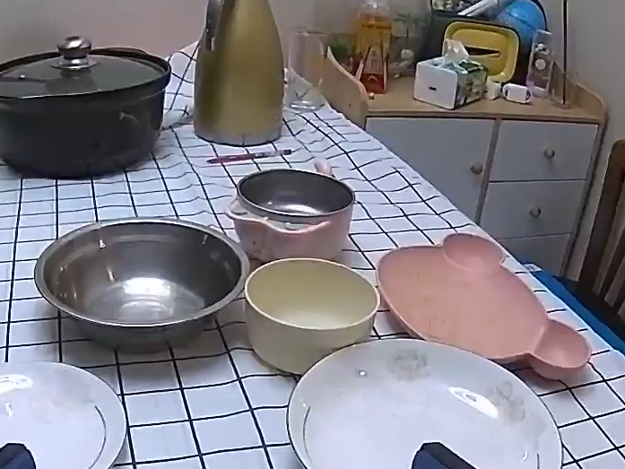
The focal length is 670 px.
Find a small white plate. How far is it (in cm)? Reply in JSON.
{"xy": [368, 404], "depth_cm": 50.9}
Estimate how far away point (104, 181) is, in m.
0.860
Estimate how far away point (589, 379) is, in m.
0.538
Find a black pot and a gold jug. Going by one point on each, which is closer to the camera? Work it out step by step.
Black pot: pixel (74, 113), depth ≈ 79.9 cm
Gold jug: pixel (238, 56), depth ≈ 92.6 cm
Comparison: 79.9 < 92.6
Closer: black pot
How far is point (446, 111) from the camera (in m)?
1.138
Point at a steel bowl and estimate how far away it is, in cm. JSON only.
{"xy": [139, 282], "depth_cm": 63.8}
